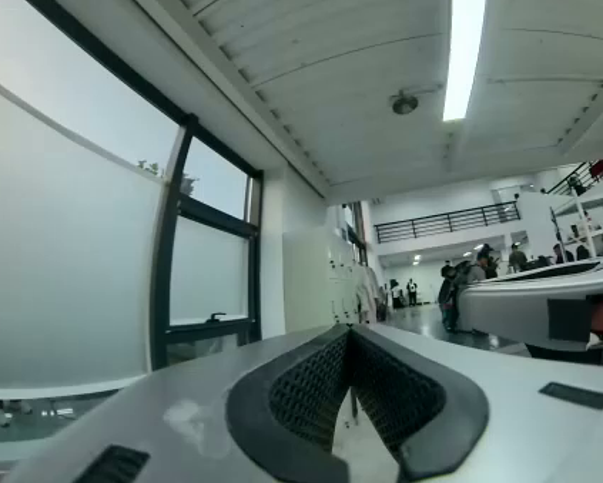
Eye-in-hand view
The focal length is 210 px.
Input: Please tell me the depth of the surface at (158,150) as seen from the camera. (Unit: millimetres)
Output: 1265 millimetres
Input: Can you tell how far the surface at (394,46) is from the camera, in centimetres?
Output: 100.3 centimetres
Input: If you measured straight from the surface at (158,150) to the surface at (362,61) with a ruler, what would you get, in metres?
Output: 1.503 metres
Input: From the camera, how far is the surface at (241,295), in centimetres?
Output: 186.1 centimetres
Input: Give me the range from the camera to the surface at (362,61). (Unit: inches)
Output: 45.9 inches
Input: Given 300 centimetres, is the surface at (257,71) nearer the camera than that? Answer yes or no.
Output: Yes
